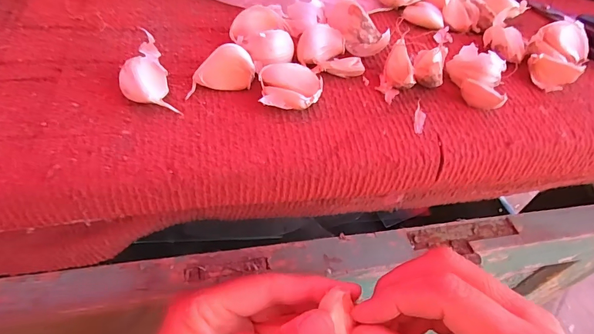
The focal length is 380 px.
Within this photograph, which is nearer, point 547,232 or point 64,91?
point 64,91

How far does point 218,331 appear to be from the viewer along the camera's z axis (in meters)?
0.199

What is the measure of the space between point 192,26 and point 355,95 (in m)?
0.112

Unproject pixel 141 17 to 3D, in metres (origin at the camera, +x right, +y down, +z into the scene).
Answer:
(-0.097, -0.093, 0.236)

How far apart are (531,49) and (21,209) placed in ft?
0.977

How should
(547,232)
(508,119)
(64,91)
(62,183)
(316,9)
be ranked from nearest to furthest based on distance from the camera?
(62,183), (64,91), (508,119), (316,9), (547,232)

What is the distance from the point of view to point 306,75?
0.644 feet

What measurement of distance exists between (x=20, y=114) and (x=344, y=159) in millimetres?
151

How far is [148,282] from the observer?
242mm

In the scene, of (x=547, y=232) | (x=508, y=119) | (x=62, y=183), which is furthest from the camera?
(x=547, y=232)

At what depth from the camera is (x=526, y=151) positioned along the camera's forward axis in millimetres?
208

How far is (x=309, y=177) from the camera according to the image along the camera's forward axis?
0.603ft

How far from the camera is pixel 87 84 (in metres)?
0.194

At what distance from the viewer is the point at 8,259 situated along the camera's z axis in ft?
0.700

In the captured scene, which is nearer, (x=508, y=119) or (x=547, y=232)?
(x=508, y=119)

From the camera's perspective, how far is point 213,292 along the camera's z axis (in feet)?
0.649

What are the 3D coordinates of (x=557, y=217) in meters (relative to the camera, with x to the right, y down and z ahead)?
(0.223, 0.043, 0.326)

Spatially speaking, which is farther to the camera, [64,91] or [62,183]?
[64,91]

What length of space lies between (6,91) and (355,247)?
227 millimetres

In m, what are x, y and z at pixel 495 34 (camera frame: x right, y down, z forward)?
(0.130, -0.087, 0.250)

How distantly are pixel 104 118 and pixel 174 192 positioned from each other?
0.165 feet

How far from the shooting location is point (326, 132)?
0.191 metres

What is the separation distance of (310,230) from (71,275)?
16.40 inches
